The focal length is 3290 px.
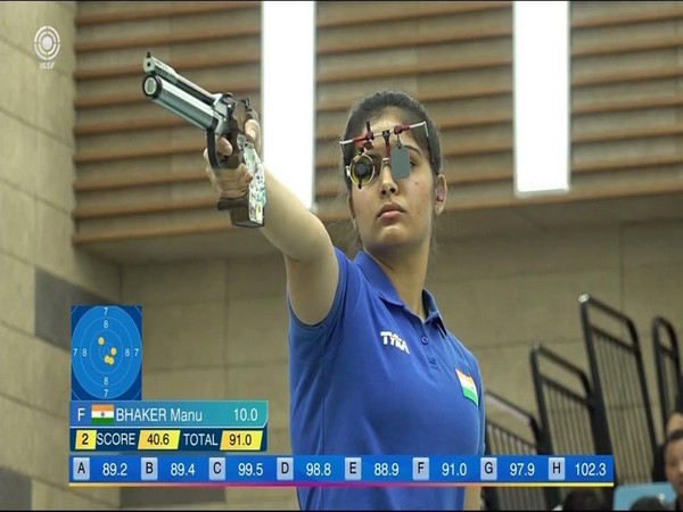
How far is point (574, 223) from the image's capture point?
50.3 feet

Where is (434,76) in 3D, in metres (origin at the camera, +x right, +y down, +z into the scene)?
(0.43, -0.83, 15.18)

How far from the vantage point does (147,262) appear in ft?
28.6

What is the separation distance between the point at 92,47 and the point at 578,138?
655 cm

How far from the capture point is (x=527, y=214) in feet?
50.2

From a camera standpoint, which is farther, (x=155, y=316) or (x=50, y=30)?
(x=155, y=316)

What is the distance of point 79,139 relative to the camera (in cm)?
825

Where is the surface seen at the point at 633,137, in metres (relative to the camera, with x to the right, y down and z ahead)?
(1.30, -0.53, 14.63)

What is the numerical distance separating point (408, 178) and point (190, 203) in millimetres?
9262

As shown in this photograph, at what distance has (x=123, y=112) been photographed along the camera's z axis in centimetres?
1164

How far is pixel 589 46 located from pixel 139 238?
3.21m

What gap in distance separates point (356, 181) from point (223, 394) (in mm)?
9760

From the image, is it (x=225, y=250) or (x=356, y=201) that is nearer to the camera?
(x=356, y=201)

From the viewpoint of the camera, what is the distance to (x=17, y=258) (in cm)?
451

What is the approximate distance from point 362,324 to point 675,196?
10.3 m

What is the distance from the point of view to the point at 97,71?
26.2 ft

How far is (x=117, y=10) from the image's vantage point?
11.6 m

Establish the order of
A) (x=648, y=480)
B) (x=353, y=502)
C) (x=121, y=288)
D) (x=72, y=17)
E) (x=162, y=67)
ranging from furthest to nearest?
(x=648, y=480) > (x=72, y=17) > (x=121, y=288) > (x=353, y=502) > (x=162, y=67)

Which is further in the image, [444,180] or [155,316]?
[155,316]

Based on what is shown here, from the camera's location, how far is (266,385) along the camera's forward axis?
13.8m

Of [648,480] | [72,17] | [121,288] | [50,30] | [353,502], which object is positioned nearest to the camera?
[353,502]

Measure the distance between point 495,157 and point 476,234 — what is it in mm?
781

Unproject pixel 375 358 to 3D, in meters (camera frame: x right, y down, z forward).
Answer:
(0.04, 0.13, 4.20)
